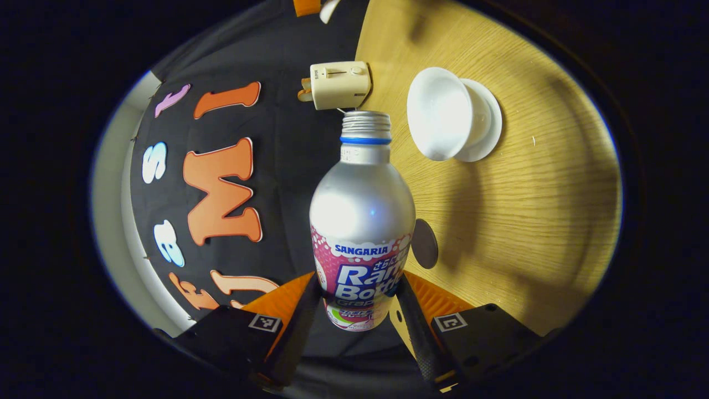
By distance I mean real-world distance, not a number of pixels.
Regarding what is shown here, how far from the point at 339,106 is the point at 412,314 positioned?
0.561 metres

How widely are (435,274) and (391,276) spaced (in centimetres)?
18.2

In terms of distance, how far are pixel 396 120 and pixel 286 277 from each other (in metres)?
0.554

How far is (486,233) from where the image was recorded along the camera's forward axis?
0.129 metres

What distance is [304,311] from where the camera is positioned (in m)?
0.081

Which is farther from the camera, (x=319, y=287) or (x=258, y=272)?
(x=258, y=272)

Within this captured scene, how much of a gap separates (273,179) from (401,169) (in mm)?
370

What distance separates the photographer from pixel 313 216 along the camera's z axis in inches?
3.46

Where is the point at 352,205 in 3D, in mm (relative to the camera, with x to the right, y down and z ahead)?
(-1, 1, 77)

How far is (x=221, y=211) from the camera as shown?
1.448ft

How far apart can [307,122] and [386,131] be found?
21.71 inches

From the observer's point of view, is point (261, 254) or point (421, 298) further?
point (261, 254)

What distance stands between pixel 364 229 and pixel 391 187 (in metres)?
0.026

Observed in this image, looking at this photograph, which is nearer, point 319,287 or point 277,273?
point 319,287

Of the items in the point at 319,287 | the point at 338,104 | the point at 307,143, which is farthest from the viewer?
the point at 307,143

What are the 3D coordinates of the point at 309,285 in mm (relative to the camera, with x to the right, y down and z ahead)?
(-32, 66, 110)

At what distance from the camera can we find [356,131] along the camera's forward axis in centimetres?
7.9

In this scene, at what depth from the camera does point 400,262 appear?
92 mm

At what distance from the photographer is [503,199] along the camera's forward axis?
107 millimetres

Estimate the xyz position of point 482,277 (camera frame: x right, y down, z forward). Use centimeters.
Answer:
(13.0, 8.7, 12.9)

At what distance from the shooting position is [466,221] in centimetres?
15.9

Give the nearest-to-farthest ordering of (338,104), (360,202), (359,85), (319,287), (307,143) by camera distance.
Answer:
(360,202) → (319,287) → (359,85) → (338,104) → (307,143)

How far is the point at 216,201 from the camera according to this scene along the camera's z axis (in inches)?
17.24
